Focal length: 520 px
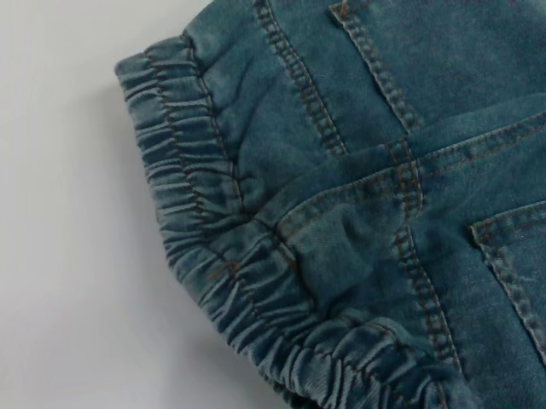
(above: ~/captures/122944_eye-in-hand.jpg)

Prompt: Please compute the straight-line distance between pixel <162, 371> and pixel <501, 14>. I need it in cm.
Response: approximately 26.8 centimetres

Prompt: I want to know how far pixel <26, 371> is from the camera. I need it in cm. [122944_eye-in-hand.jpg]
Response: approximately 24.0 centimetres

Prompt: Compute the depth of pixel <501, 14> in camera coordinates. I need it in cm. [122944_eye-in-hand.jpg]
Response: approximately 30.1 centimetres

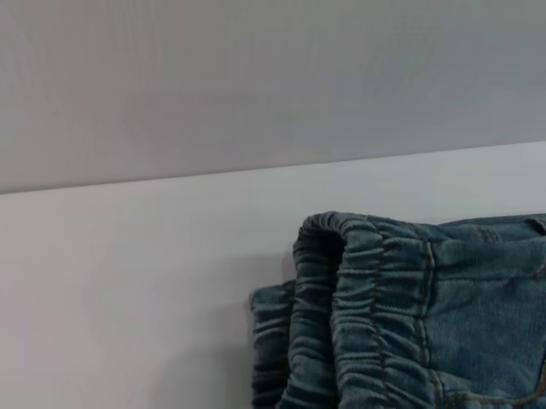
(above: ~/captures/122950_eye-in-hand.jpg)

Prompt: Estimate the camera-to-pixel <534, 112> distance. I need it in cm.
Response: approximately 37.0 centimetres

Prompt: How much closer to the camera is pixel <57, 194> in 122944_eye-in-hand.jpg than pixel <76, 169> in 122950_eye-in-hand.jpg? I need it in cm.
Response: 7.3 centimetres

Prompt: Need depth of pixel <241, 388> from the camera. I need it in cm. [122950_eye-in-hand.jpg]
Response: approximately 26.5 centimetres

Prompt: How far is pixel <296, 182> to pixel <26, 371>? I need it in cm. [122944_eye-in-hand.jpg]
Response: approximately 15.3 centimetres

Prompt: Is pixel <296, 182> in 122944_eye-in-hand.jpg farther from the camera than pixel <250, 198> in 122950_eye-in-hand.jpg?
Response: no

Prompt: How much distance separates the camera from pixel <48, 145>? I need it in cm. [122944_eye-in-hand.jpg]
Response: approximately 27.8 centimetres

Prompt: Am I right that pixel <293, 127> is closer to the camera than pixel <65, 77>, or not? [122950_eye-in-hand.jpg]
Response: no

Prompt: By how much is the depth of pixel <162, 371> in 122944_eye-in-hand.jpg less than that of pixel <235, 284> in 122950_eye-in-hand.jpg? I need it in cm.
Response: 6.5 centimetres

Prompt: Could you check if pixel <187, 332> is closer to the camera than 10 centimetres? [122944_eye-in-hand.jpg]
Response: no

